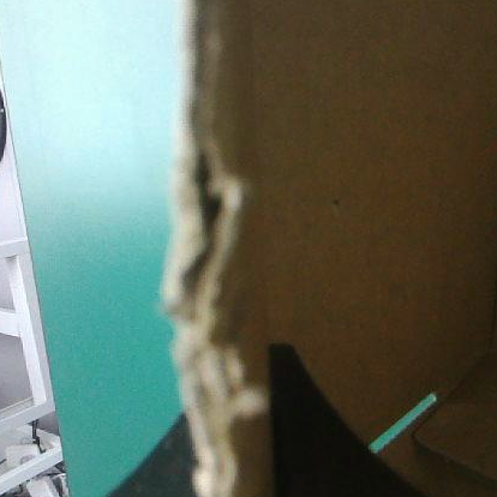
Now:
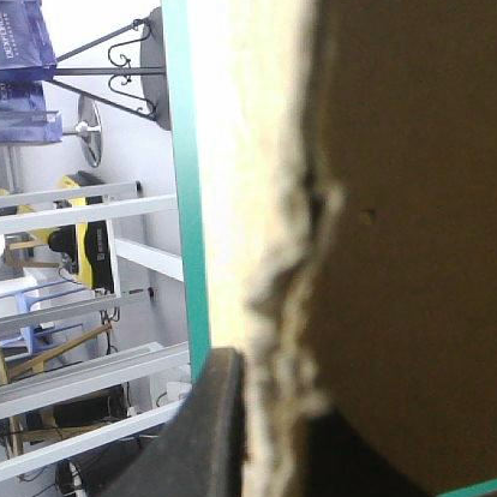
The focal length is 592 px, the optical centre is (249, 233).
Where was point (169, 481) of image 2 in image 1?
on the gripper
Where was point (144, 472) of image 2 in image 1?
on the gripper
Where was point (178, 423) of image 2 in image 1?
on the gripper
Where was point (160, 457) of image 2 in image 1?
on the gripper
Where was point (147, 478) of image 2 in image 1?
on the gripper
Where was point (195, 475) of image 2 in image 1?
on the gripper
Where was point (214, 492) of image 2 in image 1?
on the gripper
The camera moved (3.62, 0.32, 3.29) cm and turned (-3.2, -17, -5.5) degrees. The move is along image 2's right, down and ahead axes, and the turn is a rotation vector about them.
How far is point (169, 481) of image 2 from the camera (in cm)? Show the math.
Same point in image 1: it moves with the camera, so can't triangulate
Estimated depth: about 7.2 cm
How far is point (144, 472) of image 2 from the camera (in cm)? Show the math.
Same point in image 1: it moves with the camera, so can't triangulate
Estimated depth: about 7.5 cm
